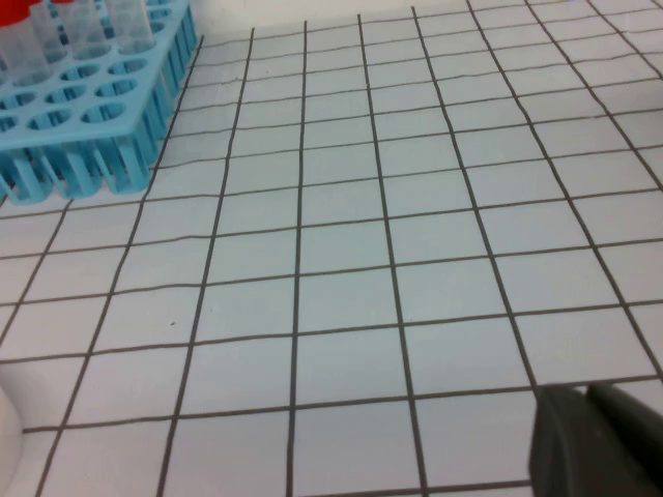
Operator: Give a pixel on the rack, and its distance along the optical axis in metres.
Robot: (125, 136), 0.355 m
Operator: From this vantage point, how far off is the point at (432, 36)? In metres, please. Digits only.
Robot: 0.510
